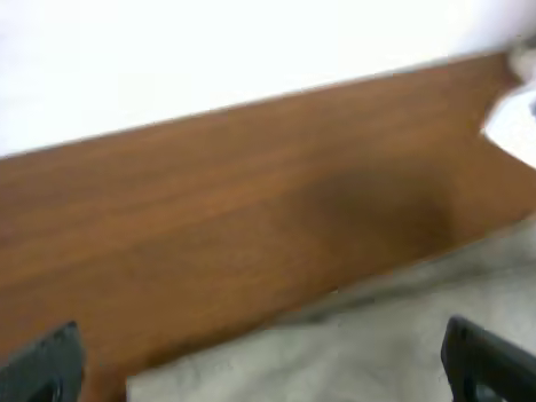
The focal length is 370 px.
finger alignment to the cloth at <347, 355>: Right 8 cm, then down 20 cm.
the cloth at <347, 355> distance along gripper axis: 18 cm.
